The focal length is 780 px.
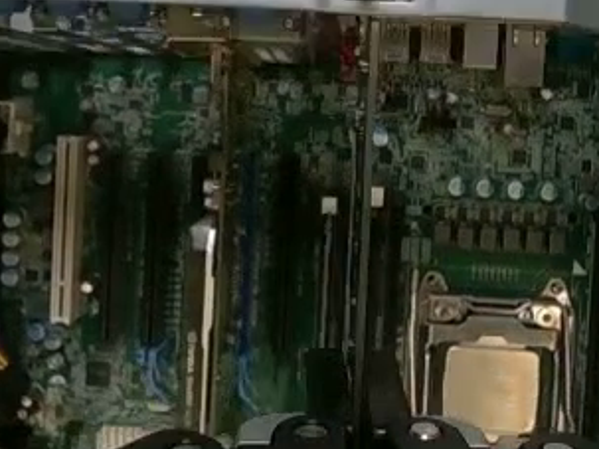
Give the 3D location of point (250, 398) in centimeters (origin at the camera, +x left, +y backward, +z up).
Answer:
(2.3, -37.5, -8.0)

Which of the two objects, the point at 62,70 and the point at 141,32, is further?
the point at 62,70

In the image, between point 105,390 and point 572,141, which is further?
point 105,390

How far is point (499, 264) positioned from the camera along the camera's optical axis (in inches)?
14.30

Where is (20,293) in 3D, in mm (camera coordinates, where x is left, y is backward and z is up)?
(132, -373, -32)

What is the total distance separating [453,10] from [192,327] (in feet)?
0.526

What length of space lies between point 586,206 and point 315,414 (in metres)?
0.268

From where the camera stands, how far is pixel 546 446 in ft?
0.353

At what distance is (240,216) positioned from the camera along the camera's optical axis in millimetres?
330

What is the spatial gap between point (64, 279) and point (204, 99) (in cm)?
10.4

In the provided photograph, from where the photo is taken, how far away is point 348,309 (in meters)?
0.368

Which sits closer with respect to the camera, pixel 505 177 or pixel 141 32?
pixel 141 32

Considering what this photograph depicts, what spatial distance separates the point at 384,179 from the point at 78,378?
0.570 ft

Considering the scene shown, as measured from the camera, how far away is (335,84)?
0.356 meters

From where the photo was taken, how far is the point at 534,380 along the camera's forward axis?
36.4 centimetres

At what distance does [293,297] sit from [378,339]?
0.143 ft

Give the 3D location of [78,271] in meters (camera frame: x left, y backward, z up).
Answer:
(0.102, -0.363, -0.021)

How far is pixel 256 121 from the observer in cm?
36.0

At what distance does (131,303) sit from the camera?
375 mm

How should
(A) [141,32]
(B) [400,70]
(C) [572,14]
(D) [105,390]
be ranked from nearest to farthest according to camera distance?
(C) [572,14], (A) [141,32], (B) [400,70], (D) [105,390]

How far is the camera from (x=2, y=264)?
1.222ft

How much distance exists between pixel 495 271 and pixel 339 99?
0.351 ft

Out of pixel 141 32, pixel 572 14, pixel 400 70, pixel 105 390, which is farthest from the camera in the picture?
pixel 105 390
